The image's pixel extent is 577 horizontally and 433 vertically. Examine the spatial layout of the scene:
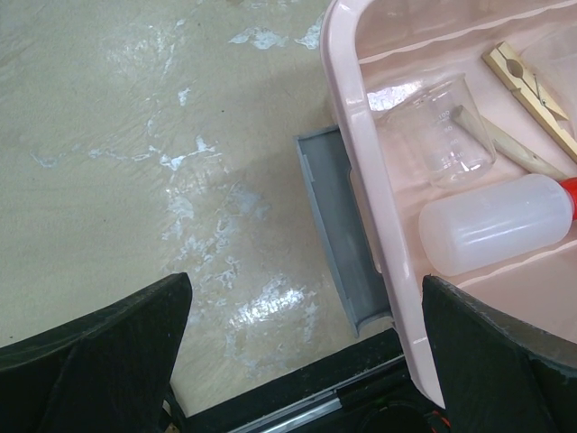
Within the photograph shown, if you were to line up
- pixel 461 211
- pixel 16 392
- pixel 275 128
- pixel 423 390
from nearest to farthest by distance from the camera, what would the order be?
pixel 16 392, pixel 423 390, pixel 461 211, pixel 275 128

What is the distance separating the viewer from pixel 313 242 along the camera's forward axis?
0.318 meters

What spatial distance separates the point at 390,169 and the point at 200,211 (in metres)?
0.155

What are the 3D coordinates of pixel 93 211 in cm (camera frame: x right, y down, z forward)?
(-14.4, -0.4, 30.1)

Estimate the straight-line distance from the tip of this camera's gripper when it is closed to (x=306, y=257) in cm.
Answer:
17.2

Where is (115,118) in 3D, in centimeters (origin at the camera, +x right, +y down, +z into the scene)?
(-12.4, -7.1, 29.3)

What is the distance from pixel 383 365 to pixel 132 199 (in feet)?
0.830

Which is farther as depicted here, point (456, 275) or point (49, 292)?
point (49, 292)

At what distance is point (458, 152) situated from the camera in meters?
0.315

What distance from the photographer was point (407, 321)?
17.6 centimetres

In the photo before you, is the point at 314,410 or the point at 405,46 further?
the point at 314,410

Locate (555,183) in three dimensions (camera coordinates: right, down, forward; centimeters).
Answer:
(20.6, -2.5, 28.0)

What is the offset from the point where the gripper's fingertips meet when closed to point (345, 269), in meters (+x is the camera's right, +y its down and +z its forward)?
(0.021, 0.000, 0.039)

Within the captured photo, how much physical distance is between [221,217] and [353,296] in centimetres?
15.0

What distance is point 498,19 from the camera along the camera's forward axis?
25.8 cm

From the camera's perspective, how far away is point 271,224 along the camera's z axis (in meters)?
0.313

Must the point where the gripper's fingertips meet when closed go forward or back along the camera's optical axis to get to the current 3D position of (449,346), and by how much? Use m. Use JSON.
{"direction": "back", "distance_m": 0.038}

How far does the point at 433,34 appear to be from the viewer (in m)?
0.262

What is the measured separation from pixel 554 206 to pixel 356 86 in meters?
0.208

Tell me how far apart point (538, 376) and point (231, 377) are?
300mm

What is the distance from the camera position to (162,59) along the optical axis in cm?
29.0

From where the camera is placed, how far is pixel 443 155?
1.033 feet

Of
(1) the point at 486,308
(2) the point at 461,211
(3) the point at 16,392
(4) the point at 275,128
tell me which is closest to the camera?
(3) the point at 16,392

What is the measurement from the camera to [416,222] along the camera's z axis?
0.321 m

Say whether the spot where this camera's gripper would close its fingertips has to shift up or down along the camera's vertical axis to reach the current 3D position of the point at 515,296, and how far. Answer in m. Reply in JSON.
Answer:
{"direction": "down", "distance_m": 0.030}

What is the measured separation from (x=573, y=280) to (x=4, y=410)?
0.306m

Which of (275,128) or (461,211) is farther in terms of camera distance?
(275,128)
